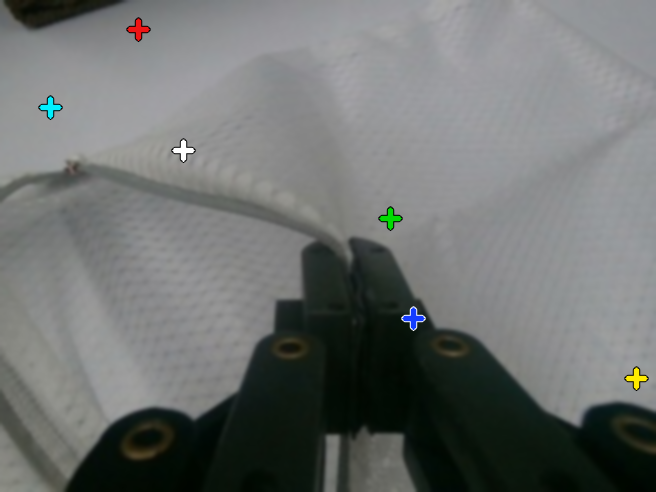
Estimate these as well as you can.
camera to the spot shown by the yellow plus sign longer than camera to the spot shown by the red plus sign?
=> No
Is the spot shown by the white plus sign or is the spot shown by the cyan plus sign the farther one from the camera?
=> The spot shown by the cyan plus sign
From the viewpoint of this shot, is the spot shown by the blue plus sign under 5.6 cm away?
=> No
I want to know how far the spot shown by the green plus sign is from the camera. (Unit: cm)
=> Approximately 21.2 cm
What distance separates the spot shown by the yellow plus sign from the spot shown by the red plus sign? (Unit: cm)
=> Approximately 31.9 cm
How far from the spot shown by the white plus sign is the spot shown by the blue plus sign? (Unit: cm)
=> Approximately 12.6 cm
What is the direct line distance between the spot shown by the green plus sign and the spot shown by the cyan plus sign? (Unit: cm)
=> Approximately 19.6 cm
